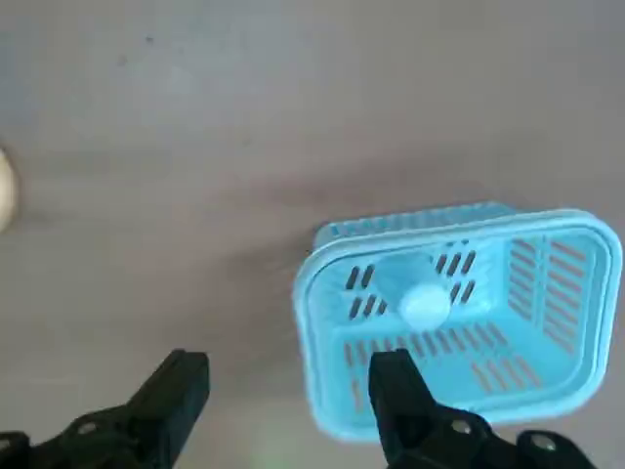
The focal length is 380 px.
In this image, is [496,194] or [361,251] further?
[496,194]

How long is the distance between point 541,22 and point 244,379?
1.795 ft

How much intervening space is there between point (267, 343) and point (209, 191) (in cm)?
21.0

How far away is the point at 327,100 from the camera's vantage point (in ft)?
1.325

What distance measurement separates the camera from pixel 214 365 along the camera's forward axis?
501mm

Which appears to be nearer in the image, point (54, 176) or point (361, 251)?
point (361, 251)

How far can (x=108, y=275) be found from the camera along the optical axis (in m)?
0.453

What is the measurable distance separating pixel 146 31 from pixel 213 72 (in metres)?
0.073

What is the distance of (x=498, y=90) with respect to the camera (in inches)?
16.17

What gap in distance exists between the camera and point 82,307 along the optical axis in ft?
1.525

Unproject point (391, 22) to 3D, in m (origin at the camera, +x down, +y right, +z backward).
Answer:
(-0.221, 0.077, -0.384)

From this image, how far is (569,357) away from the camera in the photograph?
0.377m

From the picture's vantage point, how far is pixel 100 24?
1.212 ft

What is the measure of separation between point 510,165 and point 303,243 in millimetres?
259

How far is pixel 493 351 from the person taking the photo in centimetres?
43.5

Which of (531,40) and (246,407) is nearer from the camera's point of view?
(531,40)

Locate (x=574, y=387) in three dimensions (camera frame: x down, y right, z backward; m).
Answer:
(0.145, 0.251, -0.363)

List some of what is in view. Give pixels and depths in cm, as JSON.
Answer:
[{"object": "blue IKEA cup", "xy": [422, 299], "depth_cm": 38.8}]
